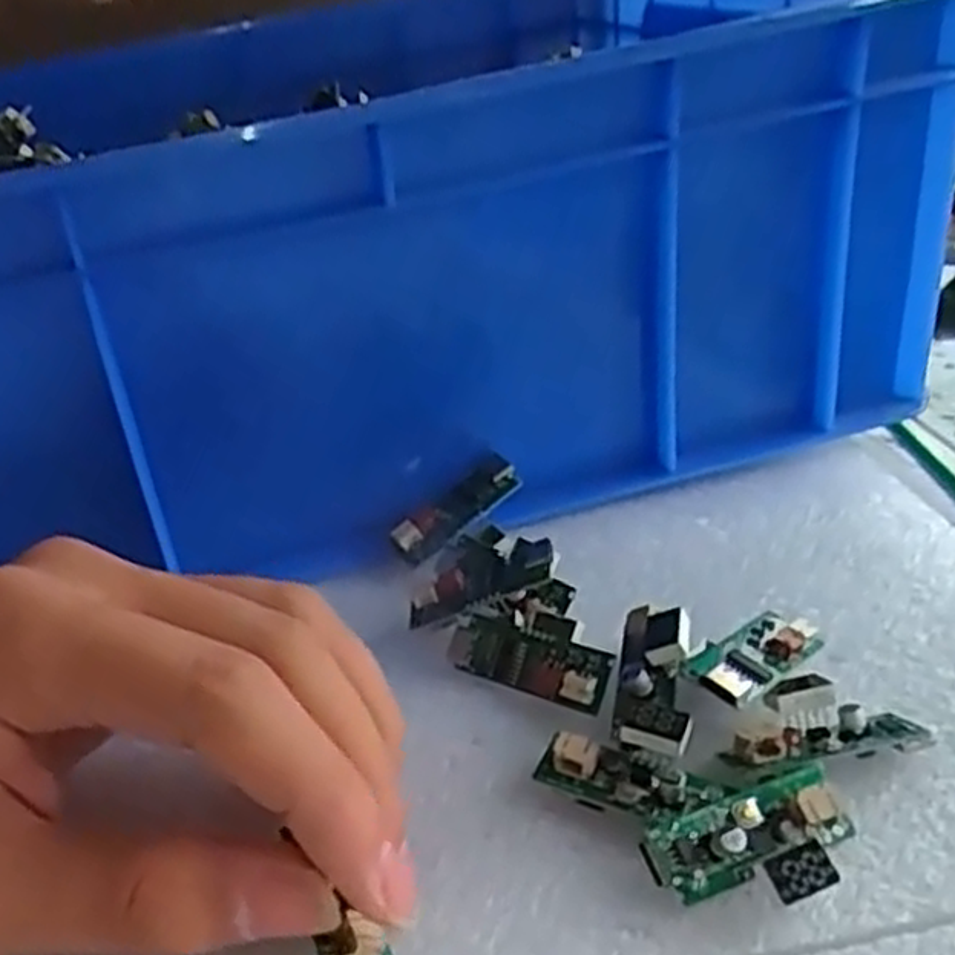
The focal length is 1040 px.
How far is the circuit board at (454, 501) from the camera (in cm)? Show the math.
Endpoints: (397, 553), (511, 464)
Real size ≈ 4.0 cm
Apparent size = √((511 − 397)² + (553 − 464)²) = 145 px
Distance from the camera = focal length × real size ÷ apparent size = 1040 × 4.0 ÷ 145 = 28.7 cm
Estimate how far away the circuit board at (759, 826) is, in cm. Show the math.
Endpoints: (658, 885), (846, 815)
Real size ≈ 3.6 cm
Apparent size = √((846 − 658)² + (885 − 815)²) = 201 px
Distance from the camera = focal length × real size ÷ apparent size = 1040 × 3.6 ÷ 201 = 18.6 cm
